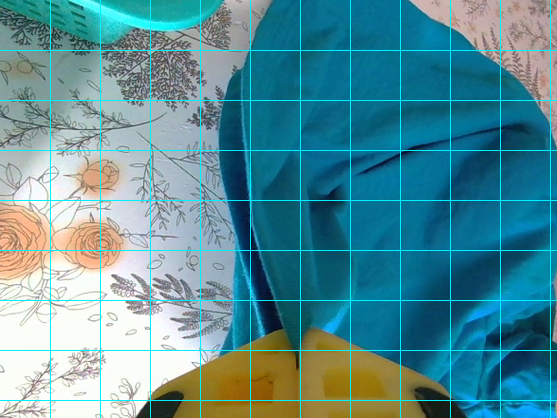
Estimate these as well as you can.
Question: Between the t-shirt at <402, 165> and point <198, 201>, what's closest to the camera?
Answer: point <198, 201>

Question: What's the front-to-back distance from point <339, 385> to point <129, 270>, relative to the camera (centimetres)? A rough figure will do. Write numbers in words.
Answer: fifteen centimetres

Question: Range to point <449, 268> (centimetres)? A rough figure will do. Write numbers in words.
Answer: thirty centimetres

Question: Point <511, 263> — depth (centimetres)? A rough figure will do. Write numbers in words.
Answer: thirty centimetres

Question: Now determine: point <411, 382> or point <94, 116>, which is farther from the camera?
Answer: point <94, 116>

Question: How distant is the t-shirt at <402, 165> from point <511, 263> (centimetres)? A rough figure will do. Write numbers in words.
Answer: twelve centimetres

